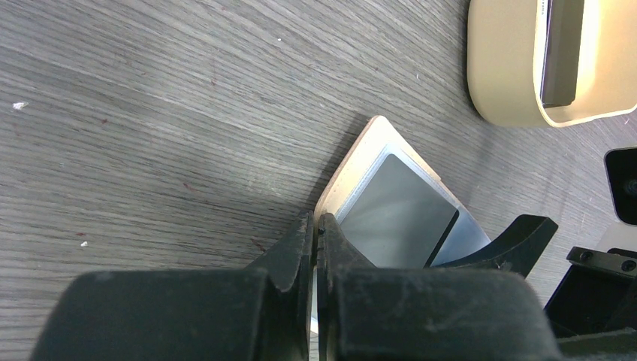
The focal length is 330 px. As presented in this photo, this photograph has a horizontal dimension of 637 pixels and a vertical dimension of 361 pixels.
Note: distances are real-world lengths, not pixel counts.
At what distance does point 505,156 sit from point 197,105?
219 millimetres

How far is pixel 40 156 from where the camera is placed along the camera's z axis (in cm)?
9.6

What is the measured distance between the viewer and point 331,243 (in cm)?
10.4

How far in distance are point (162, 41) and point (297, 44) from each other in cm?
5.3

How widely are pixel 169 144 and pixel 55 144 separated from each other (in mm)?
32

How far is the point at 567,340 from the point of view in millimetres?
95

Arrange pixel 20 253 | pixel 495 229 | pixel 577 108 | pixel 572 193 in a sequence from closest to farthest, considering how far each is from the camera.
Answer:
pixel 20 253 < pixel 495 229 < pixel 577 108 < pixel 572 193

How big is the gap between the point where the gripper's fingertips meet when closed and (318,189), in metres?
0.015

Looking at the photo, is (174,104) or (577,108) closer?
(174,104)

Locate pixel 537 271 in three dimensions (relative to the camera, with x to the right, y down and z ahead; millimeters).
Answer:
(206, 83, 301)

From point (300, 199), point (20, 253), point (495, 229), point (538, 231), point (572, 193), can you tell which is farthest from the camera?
point (572, 193)

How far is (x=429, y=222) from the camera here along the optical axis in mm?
191

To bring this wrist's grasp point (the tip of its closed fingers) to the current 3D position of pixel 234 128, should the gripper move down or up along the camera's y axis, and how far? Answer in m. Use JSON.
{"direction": "up", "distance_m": 0.039}

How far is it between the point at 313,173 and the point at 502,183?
0.167 metres

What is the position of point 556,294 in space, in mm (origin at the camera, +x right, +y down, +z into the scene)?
(128, 60, 171)

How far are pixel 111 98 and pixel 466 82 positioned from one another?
0.188m

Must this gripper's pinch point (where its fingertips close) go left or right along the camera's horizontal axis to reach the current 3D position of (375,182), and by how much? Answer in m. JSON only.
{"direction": "right", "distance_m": 0.031}

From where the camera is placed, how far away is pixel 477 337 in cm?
3.0

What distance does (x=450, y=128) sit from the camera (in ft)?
0.650

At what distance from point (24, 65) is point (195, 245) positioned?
0.250 feet

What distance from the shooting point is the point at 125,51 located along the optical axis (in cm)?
10.3

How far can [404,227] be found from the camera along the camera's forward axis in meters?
0.180

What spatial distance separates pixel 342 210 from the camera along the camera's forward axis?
0.155 metres

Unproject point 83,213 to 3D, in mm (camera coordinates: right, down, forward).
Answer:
(-76, 10, 104)

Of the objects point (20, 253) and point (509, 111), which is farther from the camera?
point (509, 111)

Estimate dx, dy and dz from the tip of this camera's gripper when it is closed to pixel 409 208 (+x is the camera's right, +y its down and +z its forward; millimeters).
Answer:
(53, -3, 30)

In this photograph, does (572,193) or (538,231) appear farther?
(572,193)
